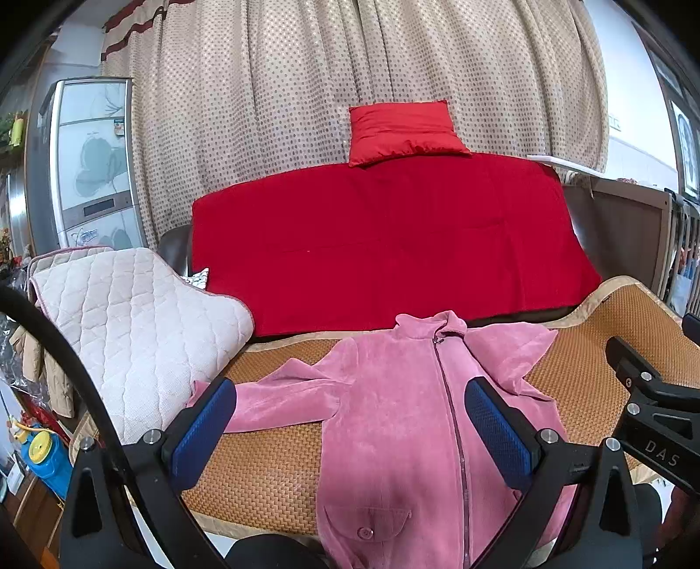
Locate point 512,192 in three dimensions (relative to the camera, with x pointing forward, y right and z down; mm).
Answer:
(660, 498, -327)

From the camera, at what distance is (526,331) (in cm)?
51.3

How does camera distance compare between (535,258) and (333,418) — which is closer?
(333,418)

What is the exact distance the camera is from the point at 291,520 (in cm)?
25.7

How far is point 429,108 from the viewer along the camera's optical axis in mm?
804

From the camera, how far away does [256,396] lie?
1.492ft

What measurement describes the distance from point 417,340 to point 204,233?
2.580ft

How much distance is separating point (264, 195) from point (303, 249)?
253 millimetres

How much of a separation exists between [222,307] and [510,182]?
3.036 ft

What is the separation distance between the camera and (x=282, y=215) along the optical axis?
0.781 meters

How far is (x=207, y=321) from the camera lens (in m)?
0.601

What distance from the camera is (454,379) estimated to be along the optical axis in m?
0.368

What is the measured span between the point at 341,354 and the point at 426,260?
34.4 centimetres

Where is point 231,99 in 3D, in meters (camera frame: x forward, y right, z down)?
(0.800, -0.489, -0.829)

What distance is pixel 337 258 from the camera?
2.394ft

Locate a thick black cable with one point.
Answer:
[66, 350]

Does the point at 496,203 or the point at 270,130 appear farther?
the point at 270,130
